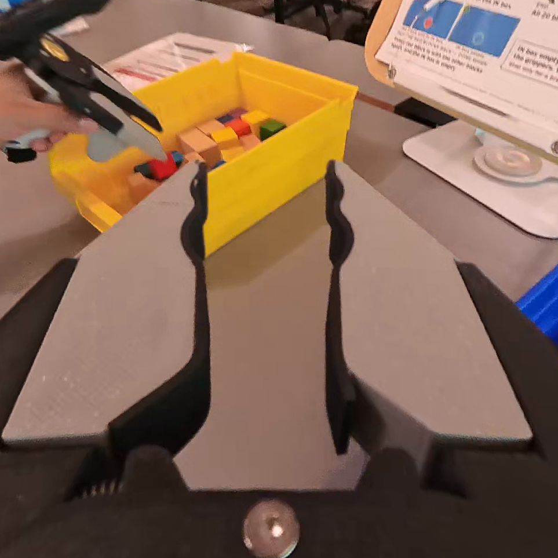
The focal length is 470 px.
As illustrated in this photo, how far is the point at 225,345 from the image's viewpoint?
40.5 centimetres

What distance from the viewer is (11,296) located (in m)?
0.455

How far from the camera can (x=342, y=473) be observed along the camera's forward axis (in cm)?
33.2

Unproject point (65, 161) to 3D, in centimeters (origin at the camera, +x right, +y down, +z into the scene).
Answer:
(-24.2, -13.6, 50.7)

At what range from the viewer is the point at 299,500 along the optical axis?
57 mm

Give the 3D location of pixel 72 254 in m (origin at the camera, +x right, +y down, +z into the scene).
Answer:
(-0.220, -0.031, 0.493)

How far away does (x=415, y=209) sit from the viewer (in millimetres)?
510

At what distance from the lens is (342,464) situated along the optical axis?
1.104 ft

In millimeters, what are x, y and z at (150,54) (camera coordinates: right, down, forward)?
(-263, -463, 885)

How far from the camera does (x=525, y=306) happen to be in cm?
28.9

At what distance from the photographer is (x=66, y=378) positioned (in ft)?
0.237

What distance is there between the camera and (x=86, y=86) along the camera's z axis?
411 millimetres
